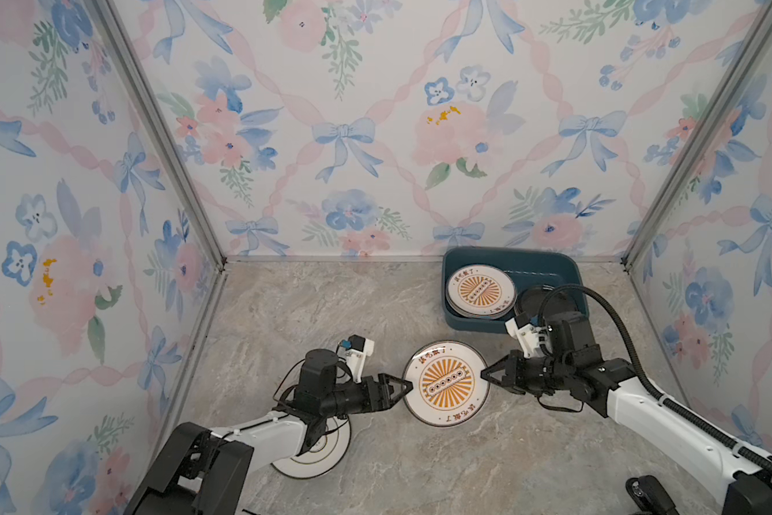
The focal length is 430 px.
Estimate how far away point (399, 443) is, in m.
0.898
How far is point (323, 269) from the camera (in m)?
1.210
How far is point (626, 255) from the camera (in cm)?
125.4
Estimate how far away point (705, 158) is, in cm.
97.8
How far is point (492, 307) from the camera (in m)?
1.087
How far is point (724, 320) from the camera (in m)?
0.908
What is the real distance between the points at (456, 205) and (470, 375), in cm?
49.7
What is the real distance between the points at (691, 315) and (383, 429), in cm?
77.0
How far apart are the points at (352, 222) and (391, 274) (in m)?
0.177
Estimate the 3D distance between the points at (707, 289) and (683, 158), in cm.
30.8
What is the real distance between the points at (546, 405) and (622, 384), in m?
0.151
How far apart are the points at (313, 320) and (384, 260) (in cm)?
28.3
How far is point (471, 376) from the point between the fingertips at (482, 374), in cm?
2.4
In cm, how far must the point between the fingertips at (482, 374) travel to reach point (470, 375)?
2.6
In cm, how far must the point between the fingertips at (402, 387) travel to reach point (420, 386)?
3.6
